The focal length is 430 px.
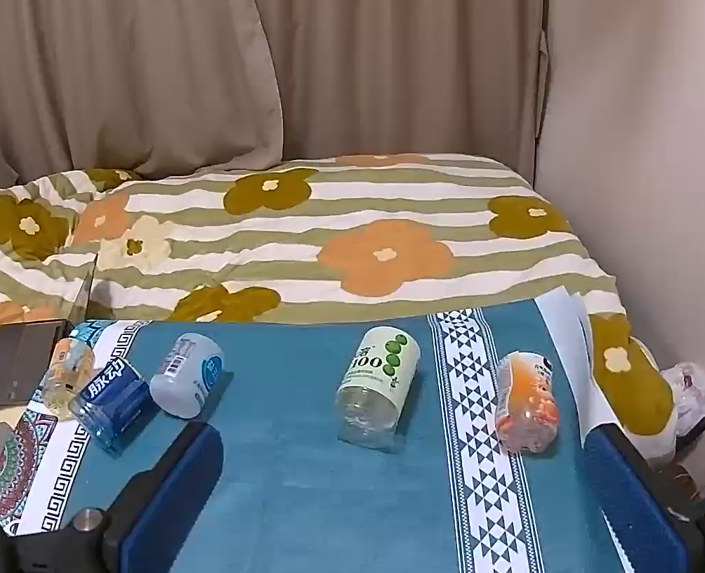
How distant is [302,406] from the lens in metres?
0.435

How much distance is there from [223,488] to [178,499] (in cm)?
32.0

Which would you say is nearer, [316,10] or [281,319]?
[281,319]

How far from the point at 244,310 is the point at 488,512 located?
0.643 m

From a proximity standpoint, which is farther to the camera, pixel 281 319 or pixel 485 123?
pixel 485 123

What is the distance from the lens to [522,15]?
1199 mm

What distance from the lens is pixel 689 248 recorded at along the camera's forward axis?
2.299 ft

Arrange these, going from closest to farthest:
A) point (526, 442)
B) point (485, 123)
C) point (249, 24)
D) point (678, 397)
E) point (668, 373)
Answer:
point (526, 442)
point (678, 397)
point (668, 373)
point (249, 24)
point (485, 123)

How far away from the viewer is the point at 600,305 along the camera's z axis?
69.5 cm

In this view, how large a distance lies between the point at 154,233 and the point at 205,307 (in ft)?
1.354

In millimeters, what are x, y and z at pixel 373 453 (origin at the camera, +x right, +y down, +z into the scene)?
(18, 156, 383)

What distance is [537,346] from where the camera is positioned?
471 mm

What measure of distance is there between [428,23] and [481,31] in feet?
0.618

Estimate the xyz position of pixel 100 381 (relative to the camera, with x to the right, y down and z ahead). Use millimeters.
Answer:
(-269, 96, 393)

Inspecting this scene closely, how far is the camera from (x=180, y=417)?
0.425 metres

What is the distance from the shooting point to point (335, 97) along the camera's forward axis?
1.414m

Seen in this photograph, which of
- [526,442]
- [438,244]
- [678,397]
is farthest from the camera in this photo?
[438,244]

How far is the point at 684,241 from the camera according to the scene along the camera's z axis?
2.346 feet

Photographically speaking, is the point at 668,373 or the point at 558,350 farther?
the point at 668,373

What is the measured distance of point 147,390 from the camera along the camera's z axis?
419mm

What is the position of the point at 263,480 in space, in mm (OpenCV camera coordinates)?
(-86, 178, 368)

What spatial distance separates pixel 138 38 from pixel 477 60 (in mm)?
1190

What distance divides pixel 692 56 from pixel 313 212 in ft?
3.248
